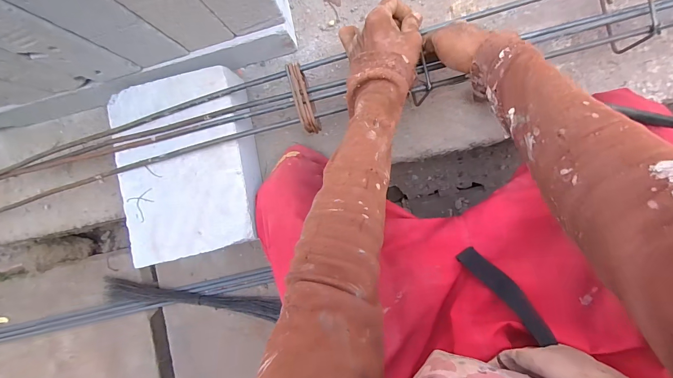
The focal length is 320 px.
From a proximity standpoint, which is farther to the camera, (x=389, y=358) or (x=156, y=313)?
(x=156, y=313)

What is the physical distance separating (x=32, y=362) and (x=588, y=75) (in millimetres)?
1351

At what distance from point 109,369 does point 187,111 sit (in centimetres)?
76.8

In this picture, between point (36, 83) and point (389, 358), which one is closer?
point (389, 358)

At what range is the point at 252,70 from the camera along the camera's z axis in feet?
1.758

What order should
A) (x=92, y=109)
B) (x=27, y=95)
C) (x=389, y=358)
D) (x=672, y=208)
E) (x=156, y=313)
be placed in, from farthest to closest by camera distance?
(x=156, y=313) > (x=92, y=109) > (x=27, y=95) > (x=389, y=358) > (x=672, y=208)

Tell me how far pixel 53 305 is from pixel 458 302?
1007 millimetres

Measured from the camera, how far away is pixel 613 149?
0.731 ft

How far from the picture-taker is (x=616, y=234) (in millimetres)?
211

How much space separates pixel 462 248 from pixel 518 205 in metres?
0.087

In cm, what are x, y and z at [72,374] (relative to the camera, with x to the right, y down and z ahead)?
(-67.2, 47.2, 81.4)

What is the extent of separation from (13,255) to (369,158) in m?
1.011

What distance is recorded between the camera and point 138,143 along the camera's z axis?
1.570ft

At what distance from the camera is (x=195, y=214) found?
47.3 centimetres

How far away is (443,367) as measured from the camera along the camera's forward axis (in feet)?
0.759

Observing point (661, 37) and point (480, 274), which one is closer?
point (480, 274)

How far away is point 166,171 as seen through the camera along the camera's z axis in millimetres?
477

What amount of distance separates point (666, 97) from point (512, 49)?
33.5cm

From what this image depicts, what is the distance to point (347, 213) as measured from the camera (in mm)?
305

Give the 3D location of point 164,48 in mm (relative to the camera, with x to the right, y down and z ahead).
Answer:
(-236, -193, 438)

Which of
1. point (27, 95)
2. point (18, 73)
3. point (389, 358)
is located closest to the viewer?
point (389, 358)

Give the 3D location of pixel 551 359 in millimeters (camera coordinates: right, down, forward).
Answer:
(168, 133, 249)

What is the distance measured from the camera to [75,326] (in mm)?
819
